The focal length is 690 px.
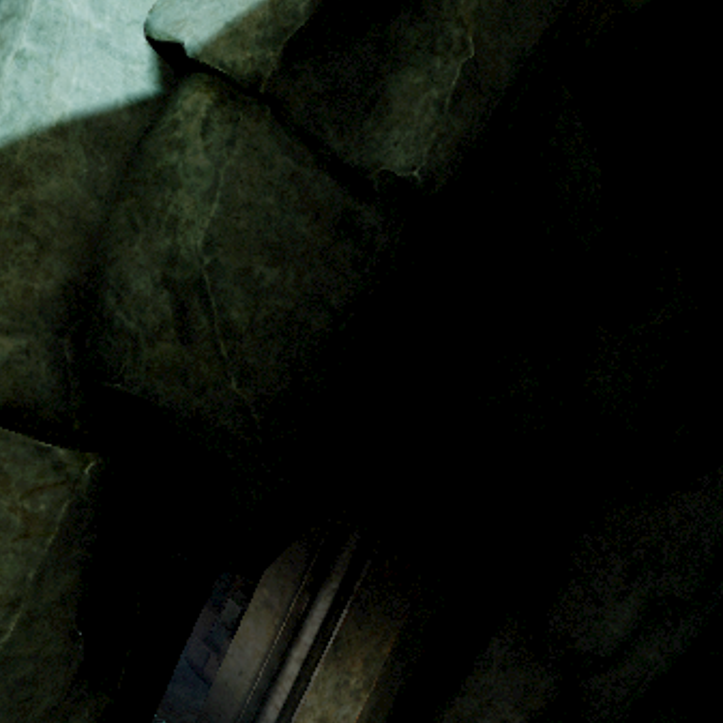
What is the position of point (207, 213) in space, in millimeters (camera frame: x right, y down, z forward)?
(-516, -469, 2454)

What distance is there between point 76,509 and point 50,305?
0.72 meters

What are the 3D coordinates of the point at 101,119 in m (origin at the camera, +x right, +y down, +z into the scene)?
(-0.88, -0.79, 2.56)

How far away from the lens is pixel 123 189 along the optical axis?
2.58 metres

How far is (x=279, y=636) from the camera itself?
665 centimetres

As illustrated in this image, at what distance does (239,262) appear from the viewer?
2.47 metres

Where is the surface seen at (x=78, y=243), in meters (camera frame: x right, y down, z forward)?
(-0.97, -0.38, 2.52)

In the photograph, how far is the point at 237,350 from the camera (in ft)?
8.12

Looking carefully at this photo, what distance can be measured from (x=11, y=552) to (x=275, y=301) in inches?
50.1

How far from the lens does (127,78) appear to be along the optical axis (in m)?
2.61

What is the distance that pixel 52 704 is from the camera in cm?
265

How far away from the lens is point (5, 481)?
2.36 metres

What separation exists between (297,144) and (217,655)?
7.53 metres

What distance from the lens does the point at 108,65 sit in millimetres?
2577

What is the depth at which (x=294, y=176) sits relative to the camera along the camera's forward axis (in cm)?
253
